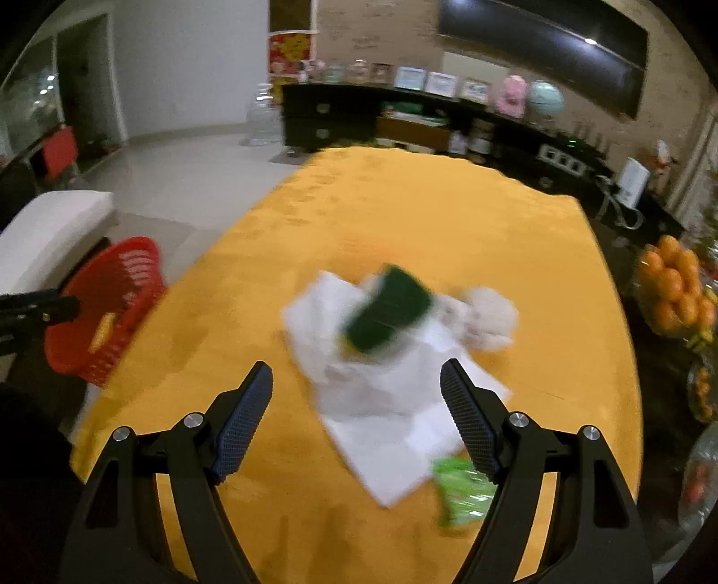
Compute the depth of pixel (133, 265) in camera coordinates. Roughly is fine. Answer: ~30 centimeters
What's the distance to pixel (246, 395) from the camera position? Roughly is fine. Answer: ~9 centimeters
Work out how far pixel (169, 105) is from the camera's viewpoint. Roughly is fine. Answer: ~172 centimeters
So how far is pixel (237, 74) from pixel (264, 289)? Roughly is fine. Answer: ~218 centimeters
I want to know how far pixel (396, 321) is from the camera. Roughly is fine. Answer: ~17 centimeters
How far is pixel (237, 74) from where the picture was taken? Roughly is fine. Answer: ~144 centimeters
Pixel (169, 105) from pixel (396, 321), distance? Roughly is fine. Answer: ~303 centimeters
